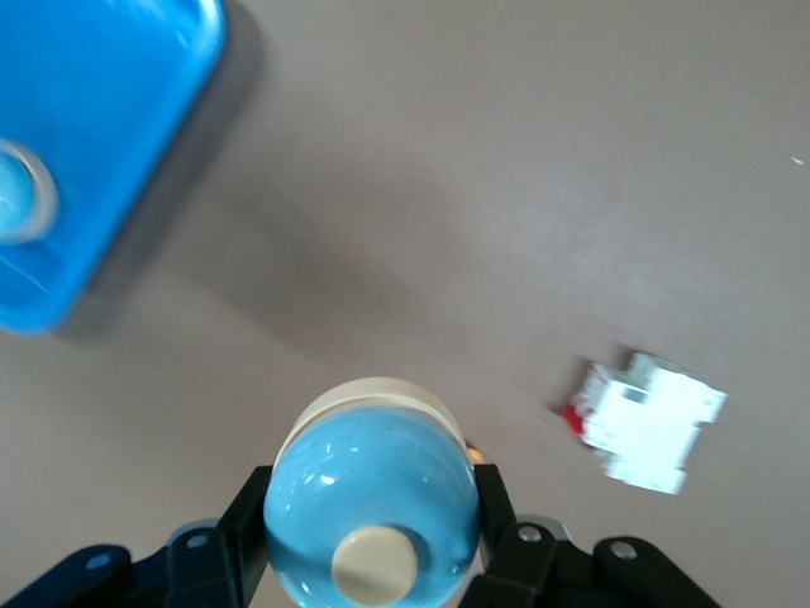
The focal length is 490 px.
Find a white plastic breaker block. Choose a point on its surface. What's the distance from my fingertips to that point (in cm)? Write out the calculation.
Where the fingertips would meet: pixel (375, 484), depth ≈ 16.4 cm
White plastic breaker block: pixel (648, 422), depth ≈ 29.9 cm
Forward = object depth - fingertip depth = 29.9 - 16.4 = 13.5 cm
Right of the fingertips ≈ 15.9 cm
Down from the fingertips ≈ 1.2 cm
Total distance = √(forward² + right² + down²) = √(13.5² + 15.9² + 1.2²) = 20.9 cm
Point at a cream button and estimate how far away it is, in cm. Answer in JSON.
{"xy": [375, 566], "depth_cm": 10.9}
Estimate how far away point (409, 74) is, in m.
0.300
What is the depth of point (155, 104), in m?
0.313
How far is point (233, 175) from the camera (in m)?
0.321
